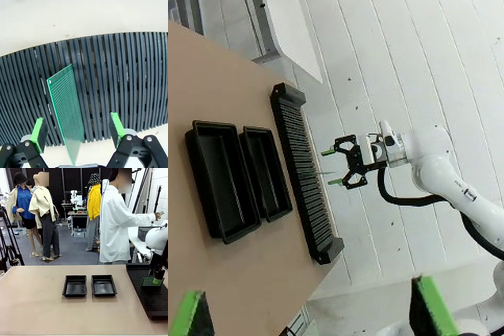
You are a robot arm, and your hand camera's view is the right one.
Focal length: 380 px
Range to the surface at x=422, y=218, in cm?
around 206.5 cm

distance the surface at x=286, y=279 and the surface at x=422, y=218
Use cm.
around 143.7 cm

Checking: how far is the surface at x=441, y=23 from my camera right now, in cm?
around 206.6 cm

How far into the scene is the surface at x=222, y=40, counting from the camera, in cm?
around 234.1 cm

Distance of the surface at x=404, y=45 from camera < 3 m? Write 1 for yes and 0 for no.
1

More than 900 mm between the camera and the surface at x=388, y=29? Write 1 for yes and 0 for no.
1

